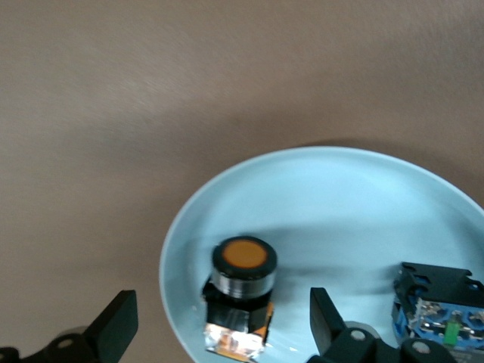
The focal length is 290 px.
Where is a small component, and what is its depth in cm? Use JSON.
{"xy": [237, 289], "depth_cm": 14.7}
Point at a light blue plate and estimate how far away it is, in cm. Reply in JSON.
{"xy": [343, 213], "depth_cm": 15.0}
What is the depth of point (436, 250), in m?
0.145
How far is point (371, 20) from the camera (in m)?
0.121
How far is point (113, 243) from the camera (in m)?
0.198
